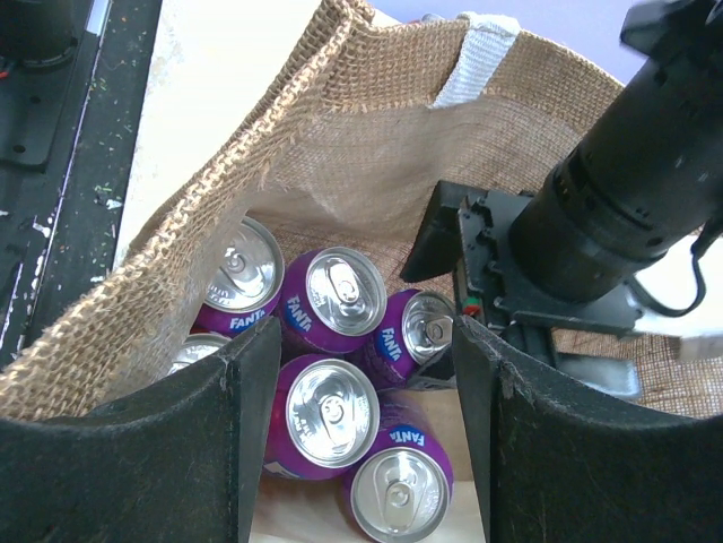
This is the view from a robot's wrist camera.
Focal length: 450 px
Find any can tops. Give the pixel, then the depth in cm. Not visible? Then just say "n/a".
329,413, 23cm
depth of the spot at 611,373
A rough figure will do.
22cm
